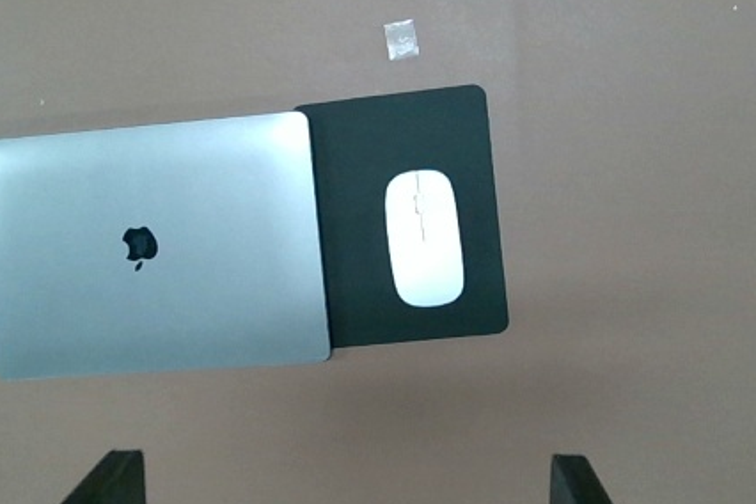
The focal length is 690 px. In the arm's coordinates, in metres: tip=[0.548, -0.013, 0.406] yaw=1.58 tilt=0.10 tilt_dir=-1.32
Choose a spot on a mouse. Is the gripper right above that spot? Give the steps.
Mouse: pixel (425, 242)
Going straight down, the gripper lands at: (426, 229)
Offset right in the image: about -0.001 m
Offset up in the image: about -0.010 m
Image right, in the arm's axes = (cos(yaw), sin(yaw)) = (cos(1.58), sin(1.58)) = (-0.009, 1.000)
Image up, in the arm's axes = (-sin(yaw), cos(yaw)) = (-1.000, -0.009)
Move = offset right * image right + offset up * image up = -0.001 * (-0.009, 1.000) + (-0.010) * (-1.000, -0.009) = (0.010, -0.001) m
Target = tip + move = (0.548, -0.013) + (0.010, -0.001) = (0.558, -0.014) m
Distance to move = sqrt(0.010^2 + (-0.001)^2) = 0.010 m
Lined up (within 0.02 m)? 0.010 < 0.02, so yes
